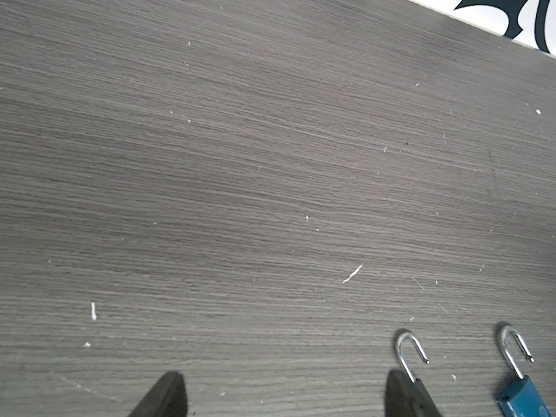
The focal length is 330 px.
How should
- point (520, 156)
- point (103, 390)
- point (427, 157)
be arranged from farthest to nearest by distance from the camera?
point (520, 156), point (427, 157), point (103, 390)

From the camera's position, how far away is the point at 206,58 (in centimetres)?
29.6

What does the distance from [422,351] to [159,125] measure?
0.270 metres

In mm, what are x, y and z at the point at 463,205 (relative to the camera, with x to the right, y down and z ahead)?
(190, -3, 338)

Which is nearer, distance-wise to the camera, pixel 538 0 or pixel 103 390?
pixel 103 390

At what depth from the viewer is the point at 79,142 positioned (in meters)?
0.239

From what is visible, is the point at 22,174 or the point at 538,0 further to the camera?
the point at 538,0

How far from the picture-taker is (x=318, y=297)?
0.850ft

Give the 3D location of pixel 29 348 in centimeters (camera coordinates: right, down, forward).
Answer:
(-14.4, 7.6, 19.6)

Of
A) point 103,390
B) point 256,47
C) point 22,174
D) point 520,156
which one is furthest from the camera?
point 520,156

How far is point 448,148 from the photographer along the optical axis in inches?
14.05

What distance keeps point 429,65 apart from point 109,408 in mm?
433

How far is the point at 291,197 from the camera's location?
0.279m

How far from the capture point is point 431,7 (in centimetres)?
46.6

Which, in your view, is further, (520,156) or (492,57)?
(492,57)

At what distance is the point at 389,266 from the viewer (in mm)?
288

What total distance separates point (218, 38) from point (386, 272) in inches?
9.81

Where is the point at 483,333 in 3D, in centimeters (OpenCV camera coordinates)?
(18.4, 10.4, 29.7)

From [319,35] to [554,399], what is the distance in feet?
1.285

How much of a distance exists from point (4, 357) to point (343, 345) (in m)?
0.214

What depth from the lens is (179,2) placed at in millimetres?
306

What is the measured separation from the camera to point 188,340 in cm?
22.2

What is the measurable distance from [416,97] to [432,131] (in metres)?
0.041
